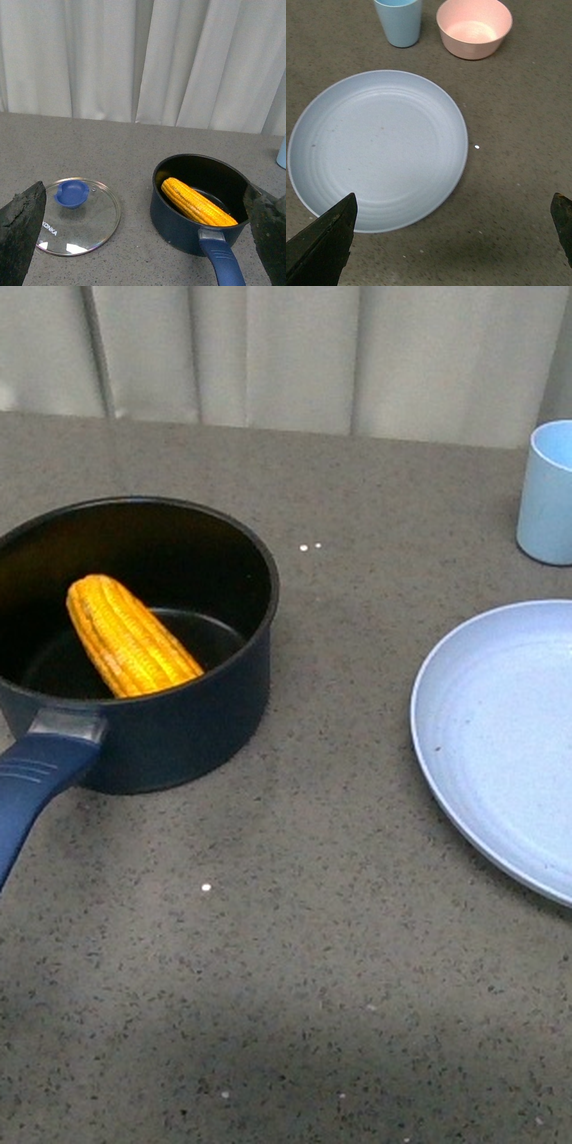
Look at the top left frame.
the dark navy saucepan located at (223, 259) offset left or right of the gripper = Right by 11.1 centimetres
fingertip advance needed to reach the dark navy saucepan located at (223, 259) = 9.7 centimetres
